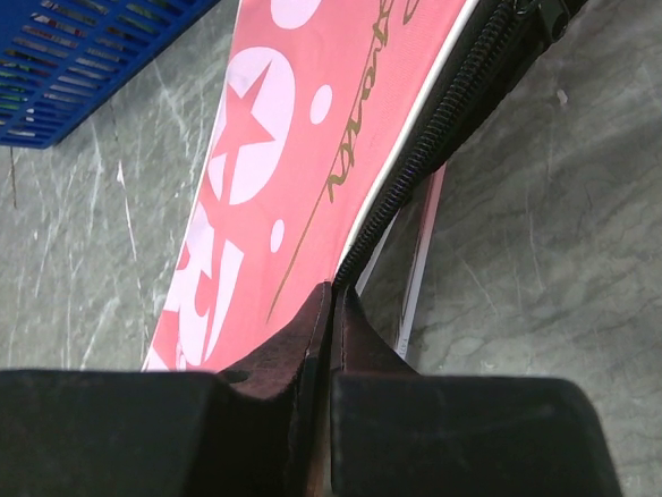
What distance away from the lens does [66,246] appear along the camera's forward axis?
46.2 cm

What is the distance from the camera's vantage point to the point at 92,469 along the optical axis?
3.1 centimetres

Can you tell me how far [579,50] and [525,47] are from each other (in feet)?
0.290

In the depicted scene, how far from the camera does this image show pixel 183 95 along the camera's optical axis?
361 millimetres

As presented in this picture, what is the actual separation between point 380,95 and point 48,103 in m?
0.379

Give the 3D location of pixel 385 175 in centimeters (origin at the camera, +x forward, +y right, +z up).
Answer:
(13.8, 1.7, 2.3)

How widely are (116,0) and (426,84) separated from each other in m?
0.289

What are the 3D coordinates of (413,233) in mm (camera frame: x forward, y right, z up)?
(232, 43, 8)

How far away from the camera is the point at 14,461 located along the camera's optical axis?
31mm

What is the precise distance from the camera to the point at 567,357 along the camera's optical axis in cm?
18.5

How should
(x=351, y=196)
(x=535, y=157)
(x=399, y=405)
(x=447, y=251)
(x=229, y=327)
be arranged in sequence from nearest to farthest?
1. (x=399, y=405)
2. (x=351, y=196)
3. (x=535, y=157)
4. (x=447, y=251)
5. (x=229, y=327)

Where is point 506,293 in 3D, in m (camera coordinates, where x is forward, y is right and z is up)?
(0.202, 0.081, -0.021)

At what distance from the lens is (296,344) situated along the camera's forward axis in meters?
0.094

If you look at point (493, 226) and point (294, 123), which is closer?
point (493, 226)

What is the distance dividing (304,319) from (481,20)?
0.301 ft

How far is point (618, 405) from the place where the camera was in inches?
6.81

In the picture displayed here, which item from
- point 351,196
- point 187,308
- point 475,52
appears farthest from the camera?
point 187,308

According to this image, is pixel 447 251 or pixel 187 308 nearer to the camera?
pixel 447 251

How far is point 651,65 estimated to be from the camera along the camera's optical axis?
17.2 cm

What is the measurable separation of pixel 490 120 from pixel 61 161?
1.493 ft

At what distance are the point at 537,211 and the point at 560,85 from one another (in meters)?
0.057

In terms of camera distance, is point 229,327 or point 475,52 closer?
point 475,52

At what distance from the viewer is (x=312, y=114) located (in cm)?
21.6
